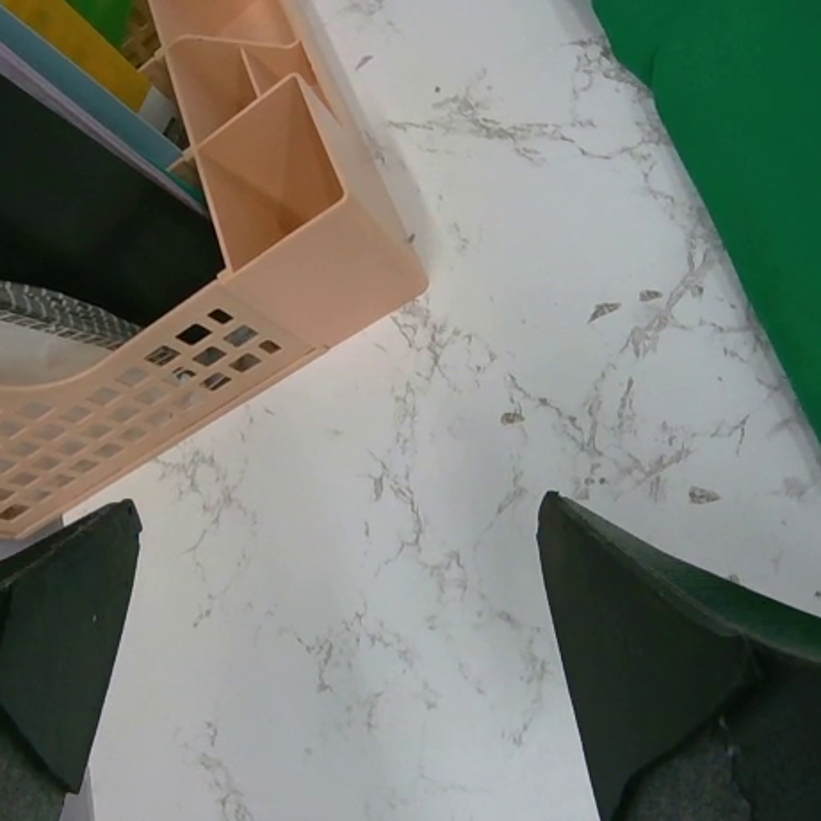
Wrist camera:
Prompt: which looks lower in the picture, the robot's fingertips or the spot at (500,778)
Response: the spot at (500,778)

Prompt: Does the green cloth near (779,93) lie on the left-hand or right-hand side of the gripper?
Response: right

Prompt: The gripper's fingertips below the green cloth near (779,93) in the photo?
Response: yes

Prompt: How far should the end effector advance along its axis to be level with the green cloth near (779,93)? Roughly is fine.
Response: 21 cm

